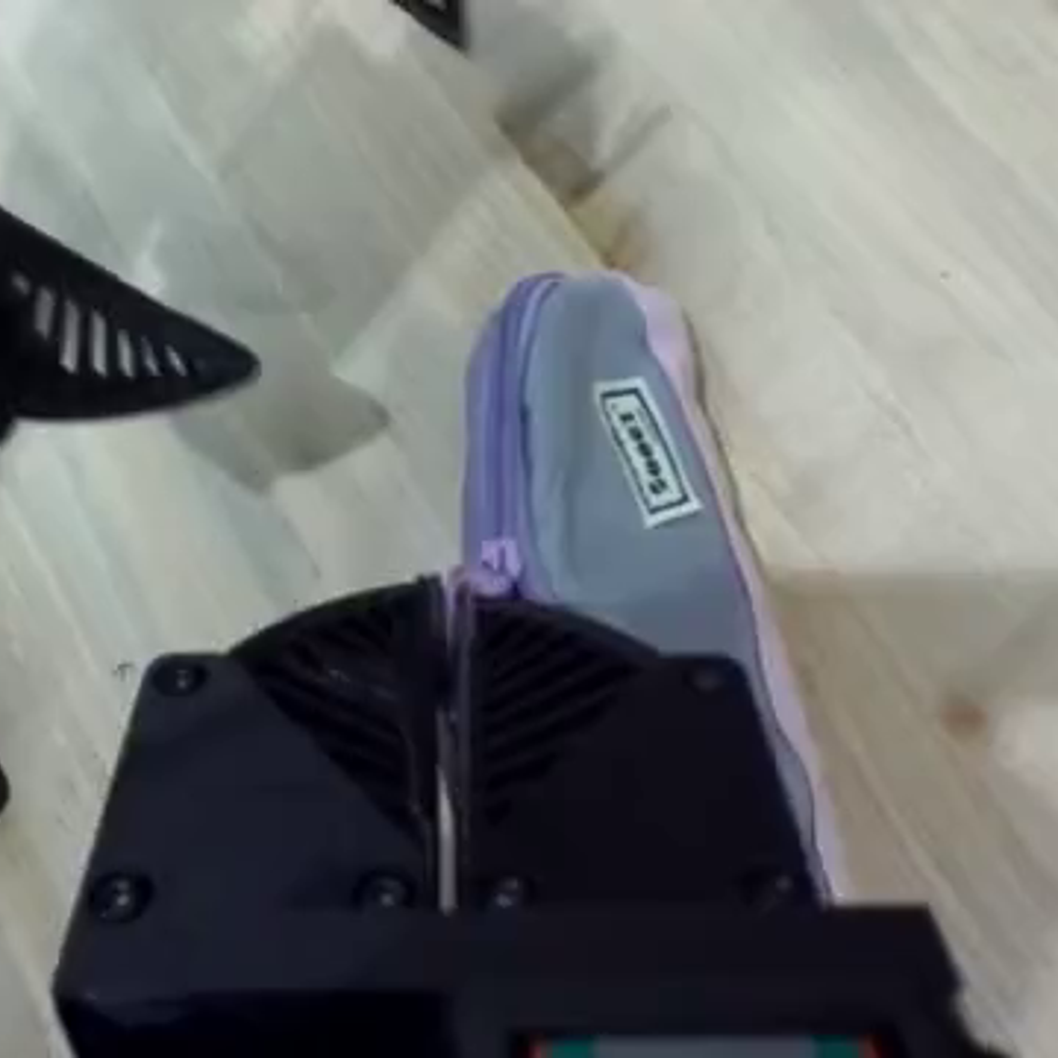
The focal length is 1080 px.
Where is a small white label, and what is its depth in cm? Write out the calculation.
Location: (636, 424)
Edges: (619, 379), (674, 518)
Size in pixels = √((674 − 619)² + (518 − 379)²) = 149 px
Real size ≈ 3.9 cm
Depth = focal length × real size / size in pixels = 1080 × 3.9 / 149 = 28.3 cm
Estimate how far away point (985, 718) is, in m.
0.306
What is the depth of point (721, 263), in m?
0.337
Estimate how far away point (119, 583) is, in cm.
39.7
